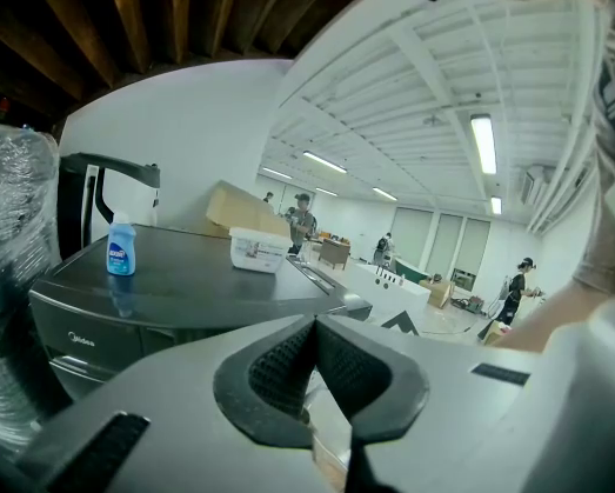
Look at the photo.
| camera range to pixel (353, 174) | 15 feet |
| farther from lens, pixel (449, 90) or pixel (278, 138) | pixel (278, 138) |
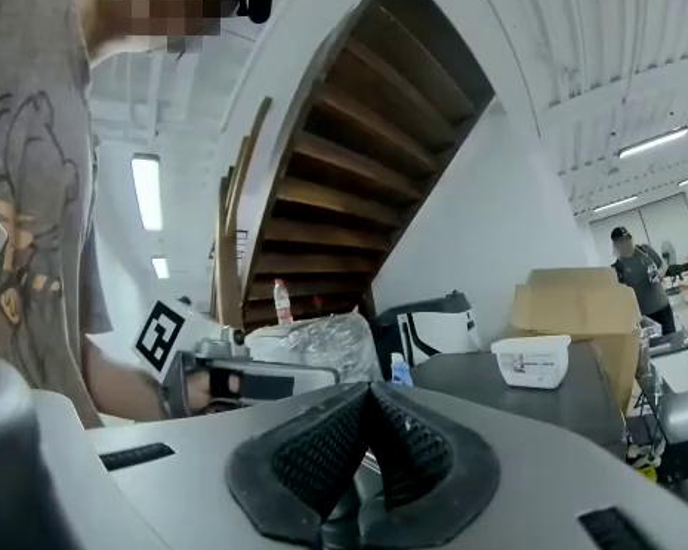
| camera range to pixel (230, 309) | 5 feet |
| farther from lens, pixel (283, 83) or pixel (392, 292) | pixel (392, 292) |
